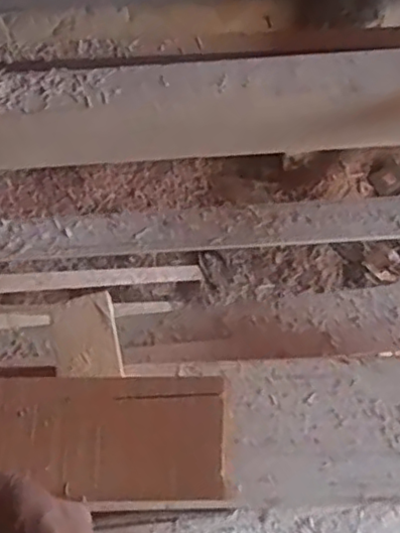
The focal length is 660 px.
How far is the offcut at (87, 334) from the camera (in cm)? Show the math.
Opposite edges: (87, 294), (87, 377)
Real span: about 8.5 cm
Apparent span = 377 - 294 = 83 px
Distance = focal length * real span / apparent span = 660 * 8.5 / 83 = 67.6 cm
